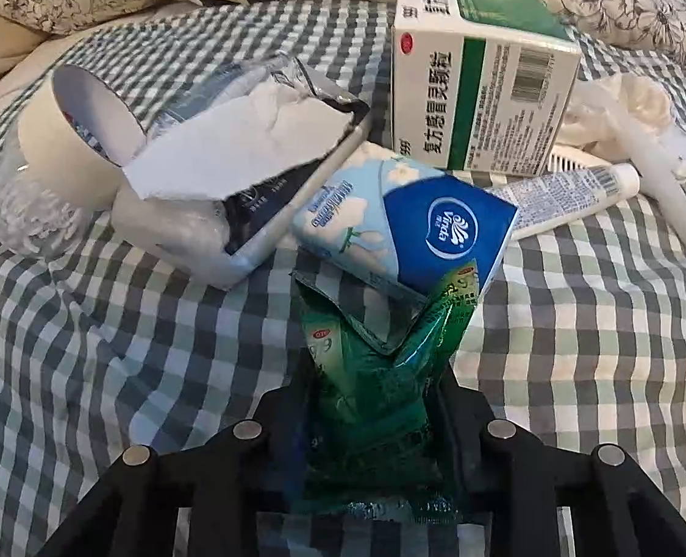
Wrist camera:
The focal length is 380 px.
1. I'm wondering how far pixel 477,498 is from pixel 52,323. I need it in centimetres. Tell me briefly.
Straight-line distance, pixel 52,323 to pixel 477,498: 17.4 centimetres.
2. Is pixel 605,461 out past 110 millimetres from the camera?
no
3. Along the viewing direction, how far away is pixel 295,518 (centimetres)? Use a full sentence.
The depth of pixel 295,518 is 9.9 centimetres.
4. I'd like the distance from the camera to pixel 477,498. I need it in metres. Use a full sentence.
The depth of pixel 477,498 is 0.062 metres.
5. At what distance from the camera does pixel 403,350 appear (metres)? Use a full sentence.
The distance from the camera to pixel 403,350 is 0.096 metres.
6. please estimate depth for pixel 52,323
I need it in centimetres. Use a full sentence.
Relative to the camera, pixel 52,323 sits at a depth of 13.2 centimetres.
